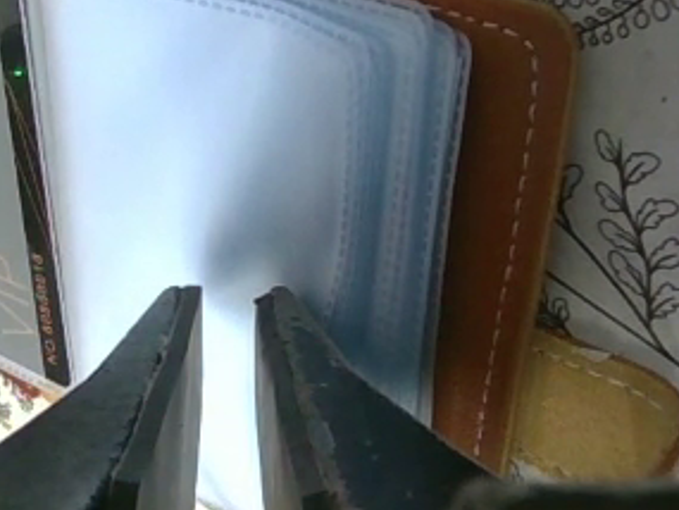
1. How far is pixel [472, 337] to pixel [156, 220]?
[a] 102 mm
[b] 52 mm
[c] 200 mm
[d] 27 mm
b
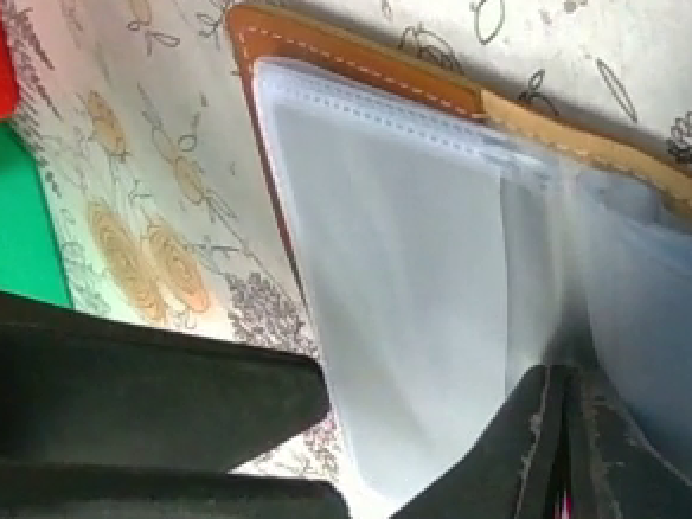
2. How far is pixel [58, 375] to pixel [555, 195]?
[a] 107 mm
[b] 231 mm
a
